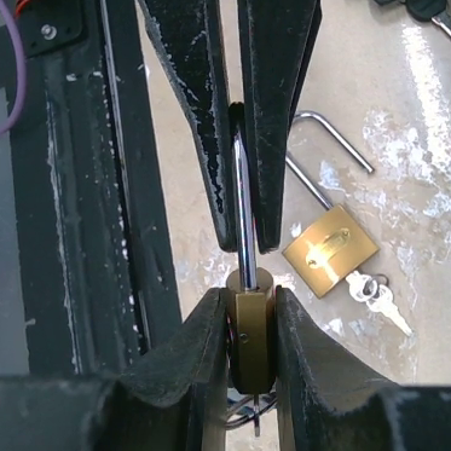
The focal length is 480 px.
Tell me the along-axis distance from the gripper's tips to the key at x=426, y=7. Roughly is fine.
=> 11 in
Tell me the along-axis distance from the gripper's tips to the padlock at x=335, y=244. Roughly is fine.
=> 5 in
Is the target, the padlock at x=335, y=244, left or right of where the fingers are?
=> right
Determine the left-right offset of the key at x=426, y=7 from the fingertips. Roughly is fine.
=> 5 in to the right
